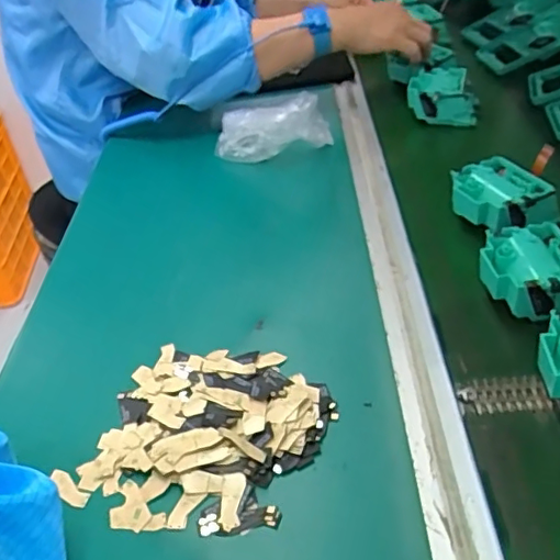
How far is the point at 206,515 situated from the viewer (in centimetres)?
34.9

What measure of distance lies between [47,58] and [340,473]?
733 millimetres

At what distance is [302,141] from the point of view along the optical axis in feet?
2.346

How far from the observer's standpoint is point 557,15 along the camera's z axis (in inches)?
37.17

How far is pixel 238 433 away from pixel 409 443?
0.108 meters

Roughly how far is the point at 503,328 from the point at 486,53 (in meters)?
0.594

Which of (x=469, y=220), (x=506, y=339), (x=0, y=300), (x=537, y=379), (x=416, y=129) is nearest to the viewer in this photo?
(x=537, y=379)

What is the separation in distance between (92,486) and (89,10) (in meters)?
0.602

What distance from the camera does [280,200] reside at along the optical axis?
67.9cm

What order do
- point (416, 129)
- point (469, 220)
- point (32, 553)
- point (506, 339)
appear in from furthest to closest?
point (416, 129) → point (469, 220) → point (506, 339) → point (32, 553)

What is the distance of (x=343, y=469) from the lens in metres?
0.370

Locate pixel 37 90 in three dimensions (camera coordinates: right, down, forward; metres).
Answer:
(-0.341, -0.264, 0.887)

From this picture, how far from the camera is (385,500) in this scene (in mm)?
347

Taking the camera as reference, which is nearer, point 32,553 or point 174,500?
point 32,553

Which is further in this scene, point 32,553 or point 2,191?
point 2,191

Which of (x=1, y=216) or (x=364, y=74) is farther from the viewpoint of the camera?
(x=1, y=216)

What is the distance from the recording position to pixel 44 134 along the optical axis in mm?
927

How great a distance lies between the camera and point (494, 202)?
0.537m

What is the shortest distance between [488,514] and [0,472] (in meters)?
0.266

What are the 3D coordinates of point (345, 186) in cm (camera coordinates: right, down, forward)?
(6.8, -9.6, 65.1)

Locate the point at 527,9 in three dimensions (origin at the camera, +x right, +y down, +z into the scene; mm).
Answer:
(390, -423, 1014)

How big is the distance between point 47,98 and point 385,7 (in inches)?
18.60

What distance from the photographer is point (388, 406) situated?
0.404m
